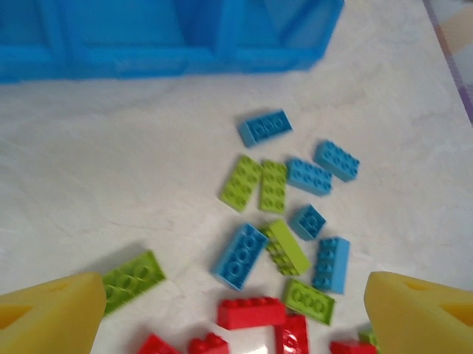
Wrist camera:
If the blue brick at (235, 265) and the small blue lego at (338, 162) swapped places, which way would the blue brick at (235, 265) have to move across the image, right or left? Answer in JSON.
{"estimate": "right"}
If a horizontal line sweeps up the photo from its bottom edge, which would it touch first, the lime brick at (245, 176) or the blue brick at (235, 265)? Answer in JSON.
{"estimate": "the blue brick"}
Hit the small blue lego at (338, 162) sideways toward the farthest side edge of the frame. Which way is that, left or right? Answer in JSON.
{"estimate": "left"}
